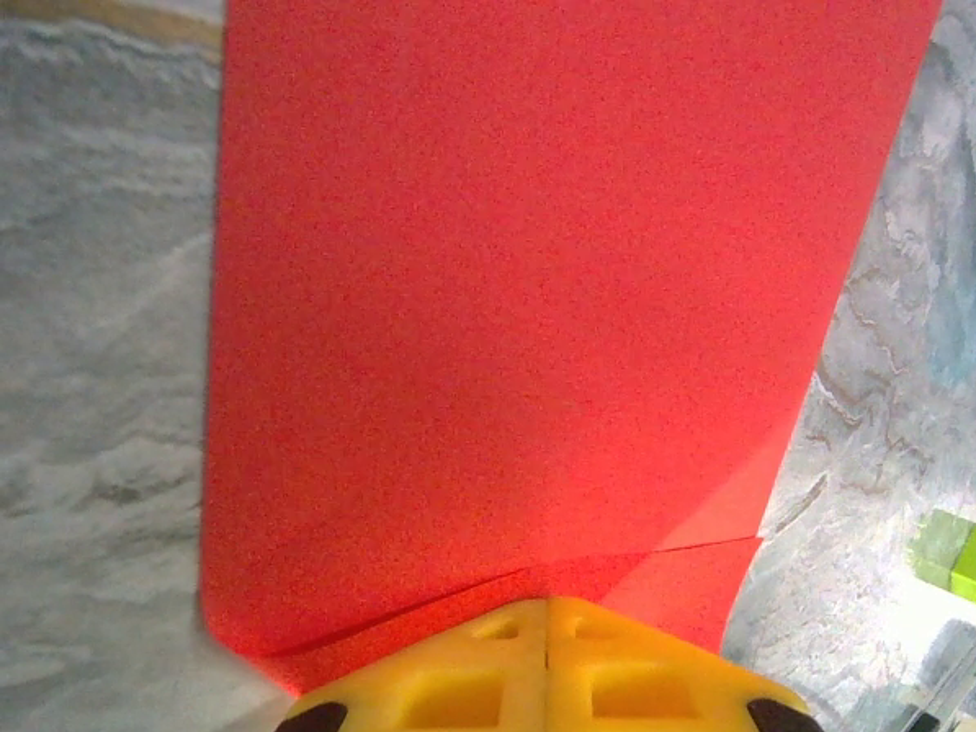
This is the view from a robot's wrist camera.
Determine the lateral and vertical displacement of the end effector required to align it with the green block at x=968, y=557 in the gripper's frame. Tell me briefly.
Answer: Move the gripper 22.3 cm right and 14.7 cm down.
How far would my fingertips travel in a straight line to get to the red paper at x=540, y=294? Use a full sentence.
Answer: Measured from the fingertips, the red paper at x=540, y=294 is 5.0 cm away.
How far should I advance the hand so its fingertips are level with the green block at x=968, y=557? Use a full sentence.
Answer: Along the tool axis, the green block at x=968, y=557 sits beyond the tool tip by 19.4 cm.
